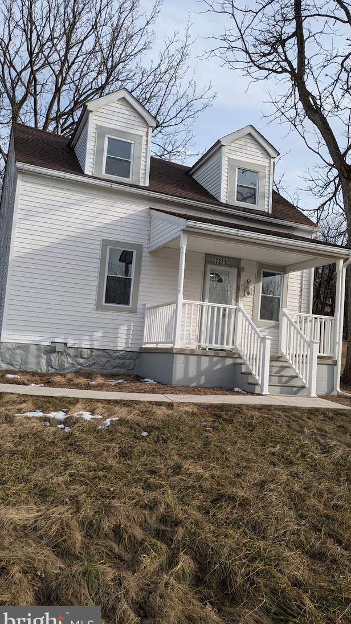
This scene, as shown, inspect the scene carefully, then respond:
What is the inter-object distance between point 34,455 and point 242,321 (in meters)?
5.56

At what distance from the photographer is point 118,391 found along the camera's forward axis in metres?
7.50

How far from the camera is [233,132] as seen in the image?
38.4ft

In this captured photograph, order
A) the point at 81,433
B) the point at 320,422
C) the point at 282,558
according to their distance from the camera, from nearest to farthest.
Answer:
the point at 282,558 < the point at 81,433 < the point at 320,422

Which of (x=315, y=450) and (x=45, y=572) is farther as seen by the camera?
(x=315, y=450)

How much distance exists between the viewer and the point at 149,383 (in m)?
8.85

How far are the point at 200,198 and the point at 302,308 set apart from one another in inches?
153

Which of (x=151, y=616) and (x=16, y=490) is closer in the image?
(x=151, y=616)

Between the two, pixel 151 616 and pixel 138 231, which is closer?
pixel 151 616

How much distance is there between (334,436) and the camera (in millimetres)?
5644

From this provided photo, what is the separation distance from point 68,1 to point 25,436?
20.2 meters

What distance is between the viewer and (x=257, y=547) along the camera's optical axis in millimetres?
3222

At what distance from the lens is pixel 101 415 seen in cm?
559

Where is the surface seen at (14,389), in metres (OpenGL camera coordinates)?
(-2.43, -1.17, -6.86)

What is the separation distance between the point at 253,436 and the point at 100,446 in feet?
5.93

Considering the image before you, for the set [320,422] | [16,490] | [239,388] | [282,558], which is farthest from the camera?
[239,388]

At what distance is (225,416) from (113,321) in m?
4.79

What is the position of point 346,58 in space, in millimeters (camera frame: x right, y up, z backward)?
(4953, 7318, -13193)

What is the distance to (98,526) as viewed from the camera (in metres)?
3.37

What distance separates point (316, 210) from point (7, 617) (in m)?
14.2

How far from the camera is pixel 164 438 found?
16.4 ft

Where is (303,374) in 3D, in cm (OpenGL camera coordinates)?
(252, -123, -891)

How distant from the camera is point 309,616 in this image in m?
2.65
